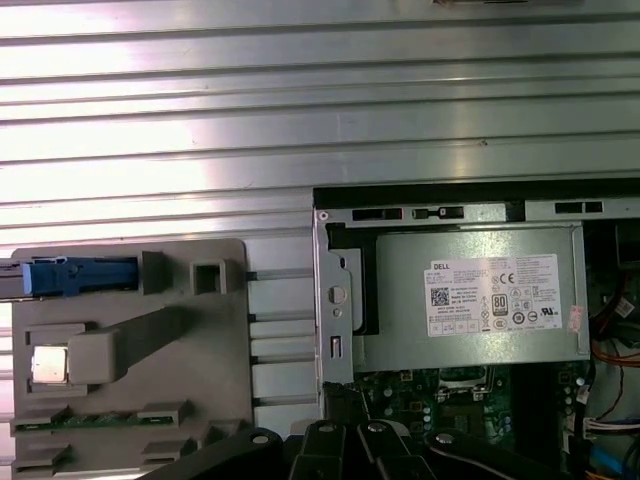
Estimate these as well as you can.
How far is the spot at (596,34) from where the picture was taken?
39 cm
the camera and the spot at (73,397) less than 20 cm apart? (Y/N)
N
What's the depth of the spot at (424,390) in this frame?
36 cm
